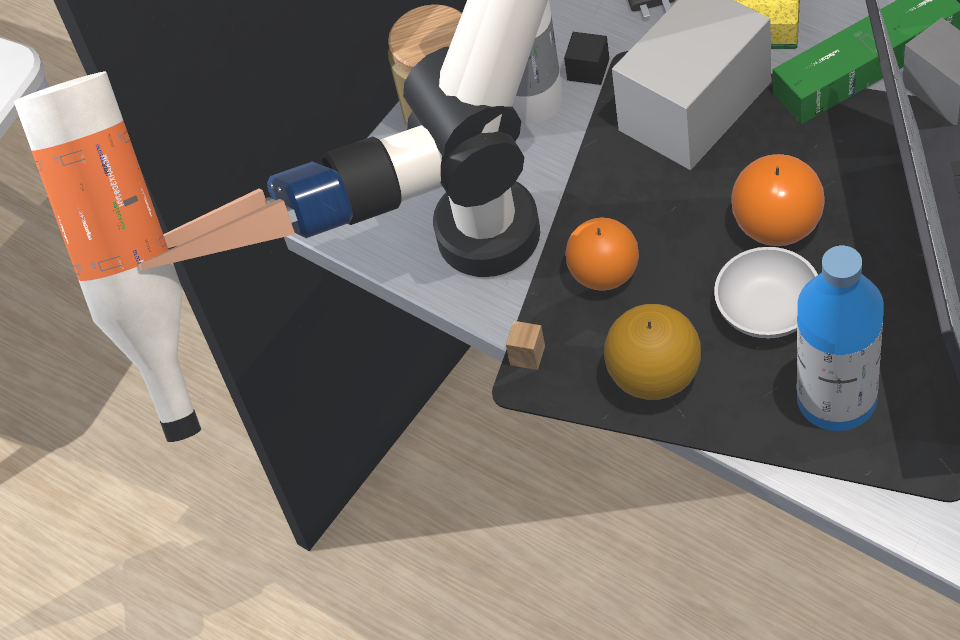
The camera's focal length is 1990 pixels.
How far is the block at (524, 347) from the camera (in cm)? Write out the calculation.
Physical size ≈ 3.8 cm
Edge pixels: (521, 366), (529, 323)
Size in the image = √((529 − 521)² + (366 − 323)²) = 44 px
Distance = focal length × physical size / size in the image = 1990 × 3.8 / 44 = 171.9 cm
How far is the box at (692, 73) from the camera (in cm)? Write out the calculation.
Physical size ≈ 15.8 cm
Edge pixels: (634, 138), (751, 9)
Size in the image = √((751 − 634)² + (138 − 9)²) = 174 px
Distance = focal length × physical size / size in the image = 1990 × 15.8 / 174 = 180.7 cm
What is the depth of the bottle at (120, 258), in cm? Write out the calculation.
Physical size ≈ 30.5 cm
Edge pixels: (59, 84), (183, 438)
Size in the image = √((183 − 59)² + (438 − 84)²) = 375 px
Distance = focal length × physical size / size in the image = 1990 × 30.5 / 375 = 161.9 cm
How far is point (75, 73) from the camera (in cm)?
310.0
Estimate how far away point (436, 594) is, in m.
2.526
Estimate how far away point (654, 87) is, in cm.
176.9
